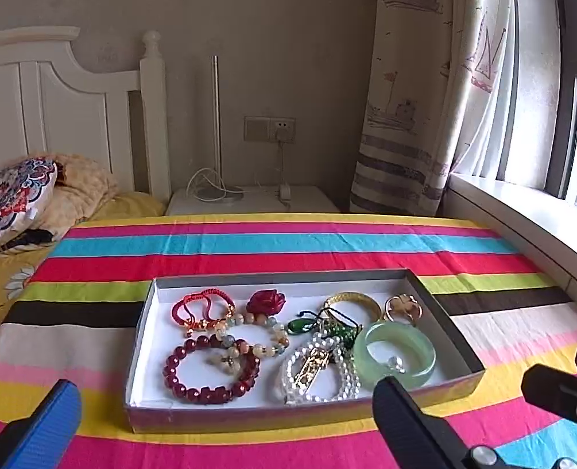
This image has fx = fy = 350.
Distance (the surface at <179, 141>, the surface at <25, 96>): 589 mm
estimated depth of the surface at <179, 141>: 1137 mm
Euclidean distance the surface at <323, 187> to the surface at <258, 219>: 759 mm
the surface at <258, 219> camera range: 583 mm
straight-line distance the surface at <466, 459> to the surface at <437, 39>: 979 mm
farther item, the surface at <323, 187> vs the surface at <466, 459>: the surface at <323, 187>
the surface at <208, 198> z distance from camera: 1094 mm
